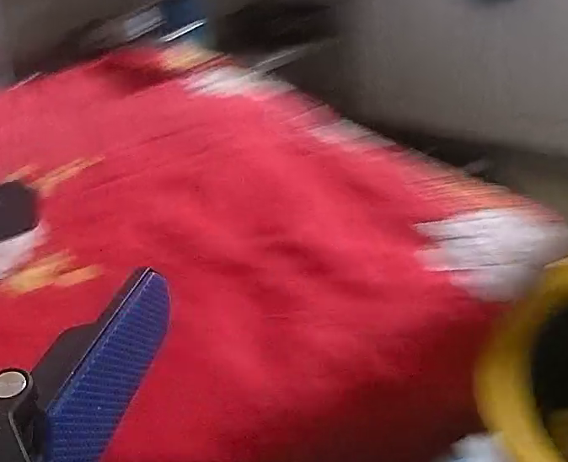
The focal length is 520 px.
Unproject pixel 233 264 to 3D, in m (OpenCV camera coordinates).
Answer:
(-0.033, 0.022, 0.333)

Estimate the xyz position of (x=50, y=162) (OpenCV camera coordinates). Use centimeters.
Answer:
(-24.4, -6.0, 49.6)

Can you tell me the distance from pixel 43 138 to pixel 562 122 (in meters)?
1.370

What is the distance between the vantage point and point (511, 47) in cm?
132.5

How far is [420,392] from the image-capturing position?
261 millimetres

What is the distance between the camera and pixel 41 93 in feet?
2.282

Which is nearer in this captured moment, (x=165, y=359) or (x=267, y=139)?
(x=165, y=359)

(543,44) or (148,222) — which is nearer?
(148,222)

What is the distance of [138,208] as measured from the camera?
0.406 meters

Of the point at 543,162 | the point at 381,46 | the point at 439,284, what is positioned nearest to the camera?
the point at 439,284

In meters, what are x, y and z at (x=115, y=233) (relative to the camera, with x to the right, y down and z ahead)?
(-0.127, 0.006, 0.377)

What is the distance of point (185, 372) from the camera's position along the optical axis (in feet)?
0.840

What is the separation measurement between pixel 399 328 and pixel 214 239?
0.147 meters

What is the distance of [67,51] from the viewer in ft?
3.889

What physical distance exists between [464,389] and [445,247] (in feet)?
0.314

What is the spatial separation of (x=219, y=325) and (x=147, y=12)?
44.63 inches

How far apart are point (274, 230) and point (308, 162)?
0.372ft

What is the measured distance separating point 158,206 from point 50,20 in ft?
3.671

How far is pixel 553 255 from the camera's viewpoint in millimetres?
332

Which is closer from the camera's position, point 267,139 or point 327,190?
point 327,190

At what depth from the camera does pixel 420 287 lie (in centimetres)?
29.4

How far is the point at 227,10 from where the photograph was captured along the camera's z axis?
5.503 ft

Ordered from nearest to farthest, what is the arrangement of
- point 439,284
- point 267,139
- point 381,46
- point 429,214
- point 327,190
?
point 439,284 → point 429,214 → point 327,190 → point 267,139 → point 381,46
